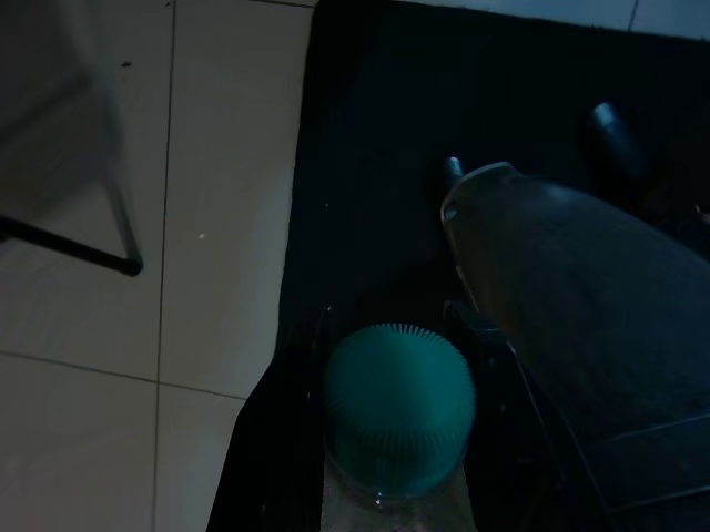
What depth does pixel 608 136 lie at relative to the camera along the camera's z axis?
0.561 meters

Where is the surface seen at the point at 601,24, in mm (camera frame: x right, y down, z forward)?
(311, -306, 553)

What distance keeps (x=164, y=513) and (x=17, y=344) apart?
40.6 cm

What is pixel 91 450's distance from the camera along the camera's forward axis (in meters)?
0.803

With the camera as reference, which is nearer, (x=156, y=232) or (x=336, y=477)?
(x=336, y=477)

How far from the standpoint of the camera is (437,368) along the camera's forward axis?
0.248 feet

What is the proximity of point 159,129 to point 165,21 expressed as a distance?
0.142 m

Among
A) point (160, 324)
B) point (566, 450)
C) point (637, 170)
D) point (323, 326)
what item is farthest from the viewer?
point (160, 324)

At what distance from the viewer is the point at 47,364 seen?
774 millimetres

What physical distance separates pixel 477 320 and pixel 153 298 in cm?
69.7

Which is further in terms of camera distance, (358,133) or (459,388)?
(358,133)

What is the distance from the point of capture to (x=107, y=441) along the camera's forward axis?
79.4 cm

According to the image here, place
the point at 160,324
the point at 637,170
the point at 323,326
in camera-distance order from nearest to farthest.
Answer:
the point at 323,326
the point at 637,170
the point at 160,324

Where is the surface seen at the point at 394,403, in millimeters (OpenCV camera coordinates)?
(6, 22, 71)

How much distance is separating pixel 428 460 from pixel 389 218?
1.859 feet

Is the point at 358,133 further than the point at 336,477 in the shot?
Yes

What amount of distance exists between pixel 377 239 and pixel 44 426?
70.6 centimetres

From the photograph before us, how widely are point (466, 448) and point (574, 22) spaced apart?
2.101 feet

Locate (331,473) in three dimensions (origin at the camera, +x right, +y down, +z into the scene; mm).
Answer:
(-4, 38, 81)

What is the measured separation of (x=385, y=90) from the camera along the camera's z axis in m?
0.586

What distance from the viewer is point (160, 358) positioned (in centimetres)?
72.7

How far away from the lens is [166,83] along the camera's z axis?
61.0 cm

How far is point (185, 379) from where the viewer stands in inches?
28.83
